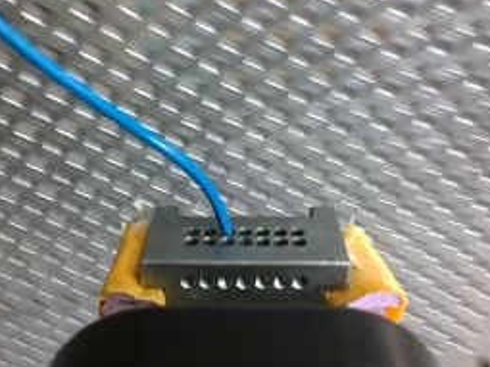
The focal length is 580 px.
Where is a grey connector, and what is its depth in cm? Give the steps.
Location: (245, 252)
Edges: (141, 255), (346, 255)
Size in pixels = 346 - 141 = 205 px
Actual size: about 4.0 cm
Distance = focal length * actual size / size in pixels = 580 * 4.0 / 205 = 11.3 cm
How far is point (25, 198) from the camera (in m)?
0.308
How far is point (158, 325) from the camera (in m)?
0.083
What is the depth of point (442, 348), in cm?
40.8
